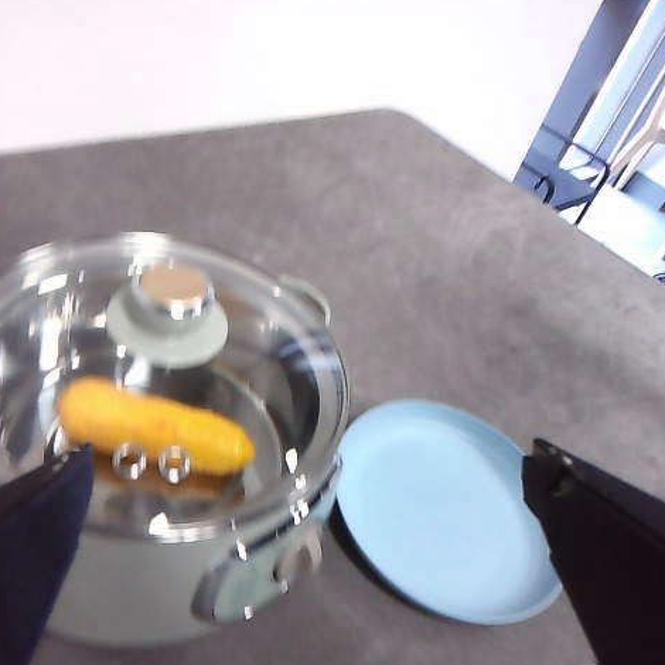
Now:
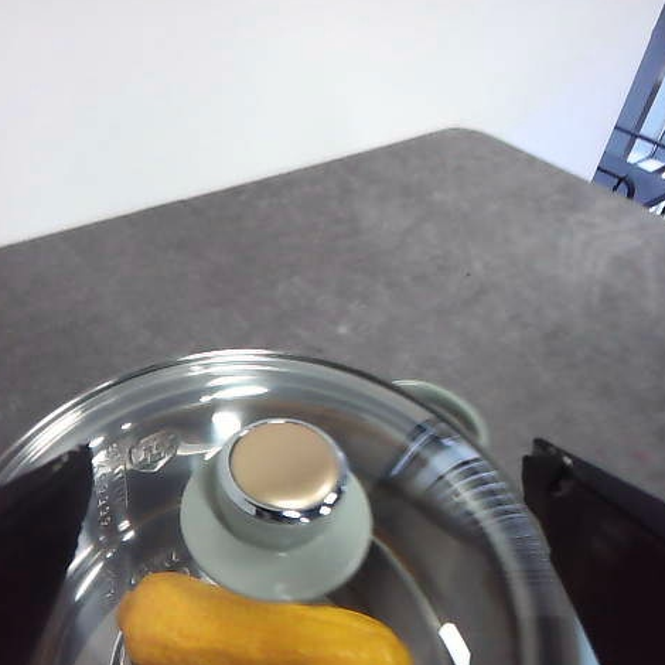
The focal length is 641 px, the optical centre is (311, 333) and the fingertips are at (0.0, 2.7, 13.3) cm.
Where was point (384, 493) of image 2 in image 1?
[248, 348]
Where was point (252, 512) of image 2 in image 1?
[152, 310]
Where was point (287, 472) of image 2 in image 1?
[175, 288]
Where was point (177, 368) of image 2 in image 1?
[115, 239]
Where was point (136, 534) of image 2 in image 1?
[82, 362]
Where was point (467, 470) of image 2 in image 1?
[305, 331]
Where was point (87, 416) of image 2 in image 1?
[53, 262]
